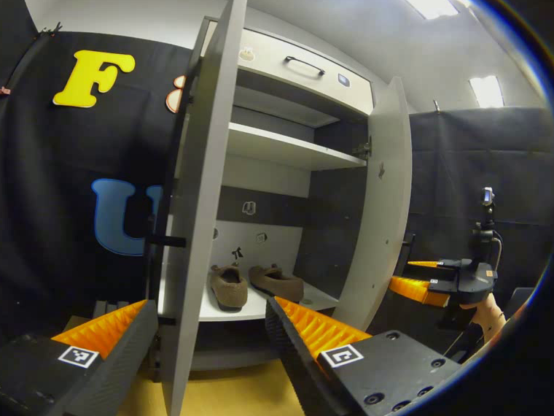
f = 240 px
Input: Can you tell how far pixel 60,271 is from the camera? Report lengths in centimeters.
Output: About 55.9 cm.
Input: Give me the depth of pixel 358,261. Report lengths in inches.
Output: Roughly 23.6 in from the viewpoint.
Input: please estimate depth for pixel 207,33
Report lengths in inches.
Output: Estimated at 15.5 in.
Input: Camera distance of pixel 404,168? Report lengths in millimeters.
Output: Maybe 506 mm.
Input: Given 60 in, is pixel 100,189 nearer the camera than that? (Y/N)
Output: Y
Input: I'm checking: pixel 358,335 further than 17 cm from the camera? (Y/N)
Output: N
